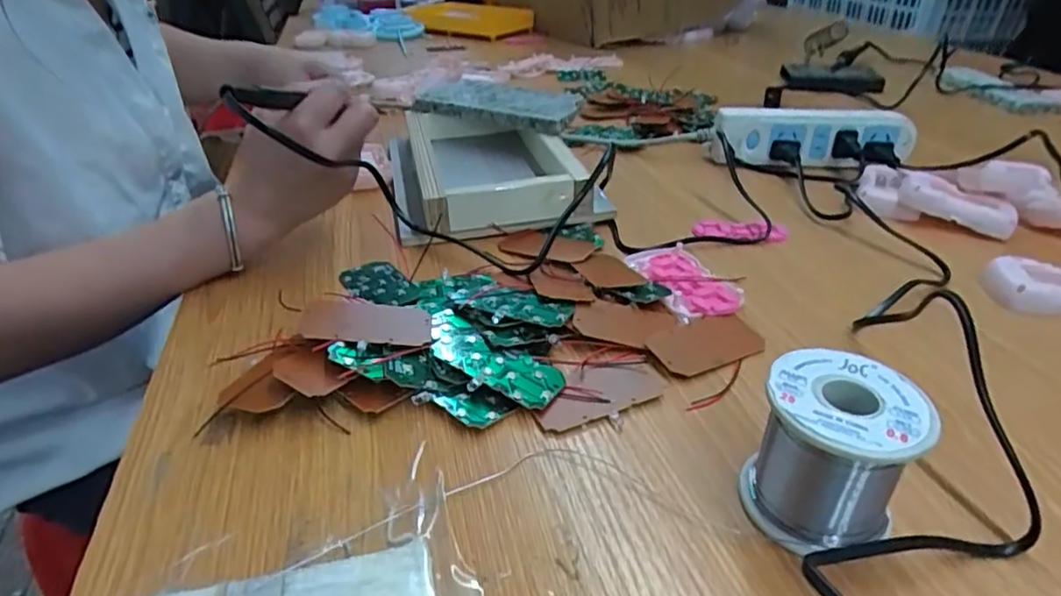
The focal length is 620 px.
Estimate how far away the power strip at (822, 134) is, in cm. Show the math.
Edge pixels: (715, 127), (917, 131)
Real span ~ 20.3 cm
Apparent span = sqrt((917 - 715)**2 + (131 - 127)**2) = 202 px
Depth = focal length * real span / apparent span = 620 * 20.3 / 202 = 62.3 cm
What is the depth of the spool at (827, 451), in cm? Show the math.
Edge pixels: (823, 348), (823, 550)
Real span ~ 8.6 cm
Apparent span = 550 - 348 = 202 px
Depth = focal length * real span / apparent span = 620 * 8.6 / 202 = 26.4 cm
